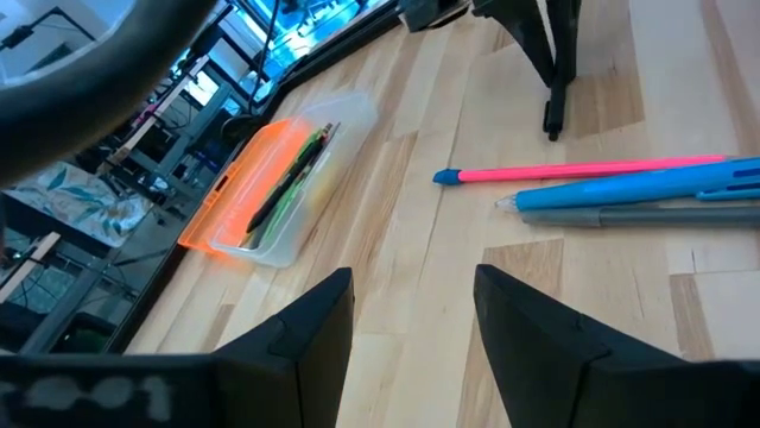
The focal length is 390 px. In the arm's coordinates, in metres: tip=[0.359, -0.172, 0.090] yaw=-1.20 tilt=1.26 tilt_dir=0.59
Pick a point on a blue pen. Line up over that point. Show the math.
Blue pen: at (724, 180)
Going straight down, the gripper lands at: (534, 406)
Gap right in the image ~ 0.108 m
Gap up in the image ~ 0.063 m
Image right, in the arm's axes = (cos(yaw), sin(yaw)) = (cos(-1.20), sin(-1.20)) = (0.362, -0.932)
Image up, in the arm's axes = (-sin(yaw), cos(yaw)) = (0.932, 0.362)
Move = gap right * image right + gap up * image up = 0.108 * (0.362, -0.932) + 0.063 * (0.932, 0.362) = (0.098, -0.078) m
New position = tip + move = (0.359, -0.172) + (0.098, -0.078) = (0.457, -0.250) m
Length of the move = sqrt(0.098**2 + (-0.078)**2) = 0.125 m
Lined up to begin with (within 0.02 m)? 0.125 >= 0.02, so no
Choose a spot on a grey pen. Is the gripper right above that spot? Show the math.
Grey pen: at (600, 215)
Going straight down, the gripper lands at: (534, 406)
Gap right in the image ~ 0.060 m
Gap up in the image ~ 0.075 m
Image right, in the arm's axes = (cos(yaw), sin(yaw)) = (cos(-1.20), sin(-1.20)) = (0.362, -0.932)
Image up, in the arm's axes = (-sin(yaw), cos(yaw)) = (0.932, 0.362)
Move = gap right * image right + gap up * image up = 0.060 * (0.362, -0.932) + 0.075 * (0.932, 0.362) = (0.092, -0.029) m
New position = tip + move = (0.359, -0.172) + (0.092, -0.029) = (0.451, -0.201) m
Length of the move = sqrt(0.092**2 + (-0.029)**2) = 0.096 m
Lined up (within 0.02 m)? 0.096 >= 0.02, so no
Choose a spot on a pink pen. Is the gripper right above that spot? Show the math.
Pink pen: at (589, 170)
Going straight down, the gripper lands at: (534, 406)
Gap right in the image ~ 0.068 m
Gap up in the image ~ 0.109 m
Image right, in the arm's axes = (cos(yaw), sin(yaw)) = (cos(-1.20), sin(-1.20)) = (0.362, -0.932)
Image up, in the arm's axes = (-sin(yaw), cos(yaw)) = (0.932, 0.362)
Move = gap right * image right + gap up * image up = 0.068 * (0.362, -0.932) + 0.109 * (0.932, 0.362) = (0.126, -0.024) m
New position = tip + move = (0.359, -0.172) + (0.126, -0.024) = (0.485, -0.196) m
Length of the move = sqrt(0.126**2 + (-0.024)**2) = 0.128 m
Lined up (within 0.02 m)? 0.128 >= 0.02, so no
